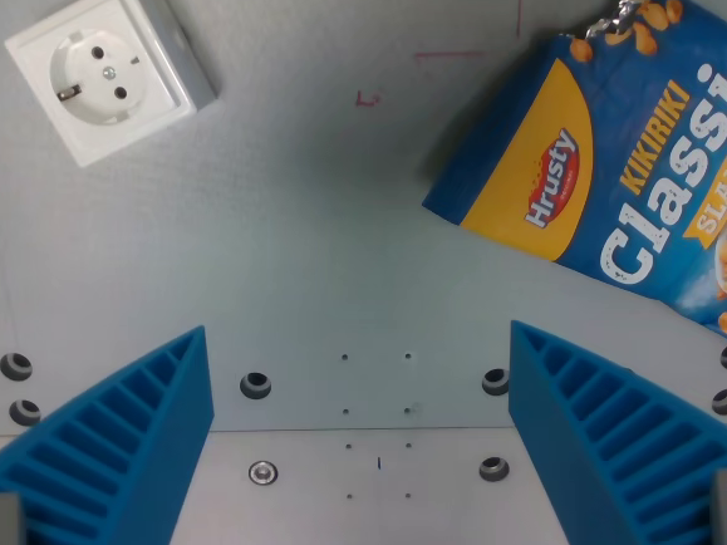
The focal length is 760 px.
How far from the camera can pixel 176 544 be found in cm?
48.5

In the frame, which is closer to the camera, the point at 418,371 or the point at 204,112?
the point at 204,112

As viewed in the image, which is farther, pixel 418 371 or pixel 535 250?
pixel 418 371

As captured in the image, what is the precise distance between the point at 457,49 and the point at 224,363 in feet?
0.699

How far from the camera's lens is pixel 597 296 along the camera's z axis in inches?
16.87

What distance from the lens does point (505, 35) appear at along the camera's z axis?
1.227ft

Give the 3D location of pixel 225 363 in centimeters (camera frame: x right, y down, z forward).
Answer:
(-8.0, 5.3, 43.7)

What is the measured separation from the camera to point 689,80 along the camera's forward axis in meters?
0.357

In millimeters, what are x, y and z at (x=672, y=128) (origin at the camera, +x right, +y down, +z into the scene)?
(144, -67, 364)

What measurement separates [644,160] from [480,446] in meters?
0.196

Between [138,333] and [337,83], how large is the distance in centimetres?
17.8

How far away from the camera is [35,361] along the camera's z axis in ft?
1.421

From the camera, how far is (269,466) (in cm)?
46.5

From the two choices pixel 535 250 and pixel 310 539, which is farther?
pixel 310 539

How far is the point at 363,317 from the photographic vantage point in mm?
429

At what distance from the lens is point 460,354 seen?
0.440 metres

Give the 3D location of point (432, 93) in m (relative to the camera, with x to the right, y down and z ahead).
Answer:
(0.034, -0.089, 0.383)

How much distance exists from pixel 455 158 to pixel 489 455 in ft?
0.645

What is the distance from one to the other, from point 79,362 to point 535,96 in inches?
11.26

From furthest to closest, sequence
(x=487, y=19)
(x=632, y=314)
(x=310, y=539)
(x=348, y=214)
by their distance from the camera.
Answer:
(x=310, y=539)
(x=632, y=314)
(x=348, y=214)
(x=487, y=19)

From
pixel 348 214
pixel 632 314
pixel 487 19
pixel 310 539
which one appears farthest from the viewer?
pixel 310 539

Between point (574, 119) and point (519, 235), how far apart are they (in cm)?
6.0

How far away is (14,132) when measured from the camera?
0.384m
